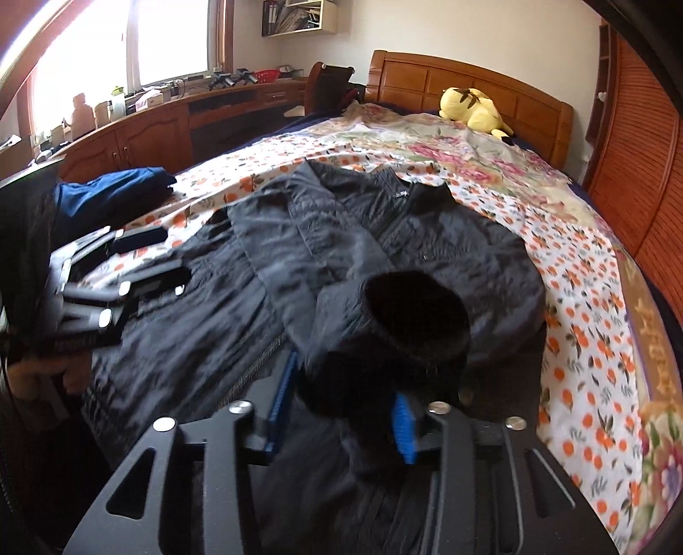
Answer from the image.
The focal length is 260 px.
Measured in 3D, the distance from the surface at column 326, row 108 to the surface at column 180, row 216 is 1176 millimeters.
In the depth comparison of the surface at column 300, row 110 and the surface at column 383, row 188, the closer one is the surface at column 383, row 188.
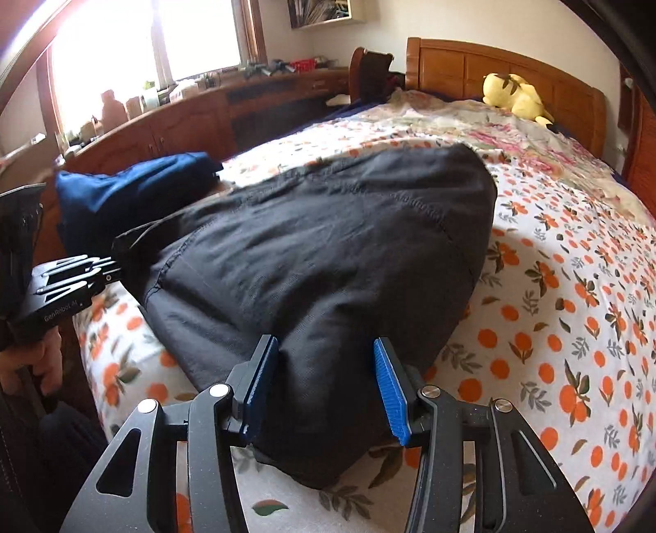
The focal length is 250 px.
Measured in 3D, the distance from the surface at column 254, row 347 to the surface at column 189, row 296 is 52 millimeters.
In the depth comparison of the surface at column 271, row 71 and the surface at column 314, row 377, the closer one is the surface at column 314, row 377.
